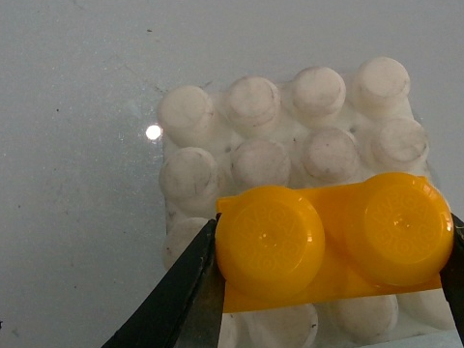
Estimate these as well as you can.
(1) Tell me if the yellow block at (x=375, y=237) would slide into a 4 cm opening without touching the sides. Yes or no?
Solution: yes
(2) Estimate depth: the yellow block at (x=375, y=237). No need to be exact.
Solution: 8 cm
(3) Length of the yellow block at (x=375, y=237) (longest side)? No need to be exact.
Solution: 5 cm
